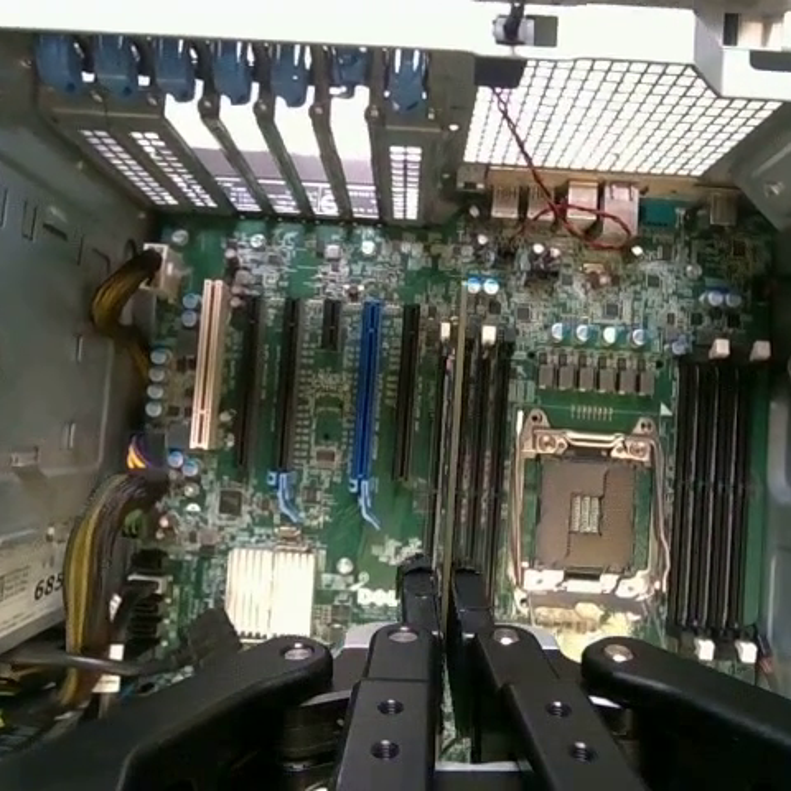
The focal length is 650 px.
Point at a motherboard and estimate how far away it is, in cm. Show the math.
Position in the image: (475, 391)
Opposite edges: (144, 409), (765, 439)
Size in the image = √((765 - 144)² + (439 - 409)²) = 622 px
Actual size ≈ 31.8 cm
Distance from the camera = focal length × actual size / size in the image = 650 × 31.8 / 622 = 33.2 cm
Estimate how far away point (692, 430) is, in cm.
33.0
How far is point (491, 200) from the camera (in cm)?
33.3
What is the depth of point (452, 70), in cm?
22.6
